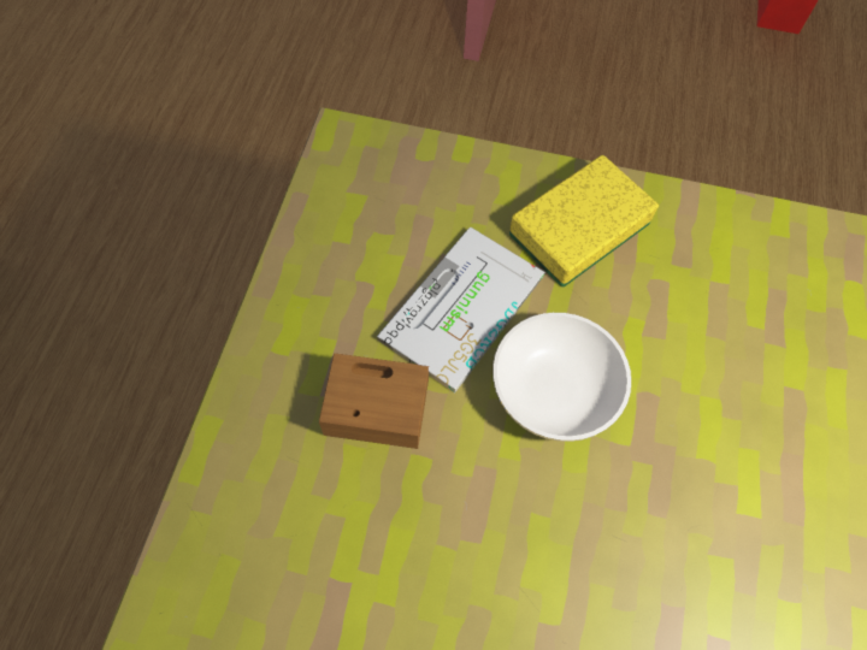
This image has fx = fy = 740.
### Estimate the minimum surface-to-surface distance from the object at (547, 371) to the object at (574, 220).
approx. 1.7 in

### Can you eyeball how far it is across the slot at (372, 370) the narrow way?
approx. 0.4 in

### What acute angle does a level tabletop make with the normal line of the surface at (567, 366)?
approx. 89°

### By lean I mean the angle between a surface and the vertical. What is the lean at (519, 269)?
approx. 90°

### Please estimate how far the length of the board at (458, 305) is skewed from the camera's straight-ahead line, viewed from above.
approx. 34°

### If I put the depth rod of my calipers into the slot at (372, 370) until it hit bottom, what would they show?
approx. 0.4 in

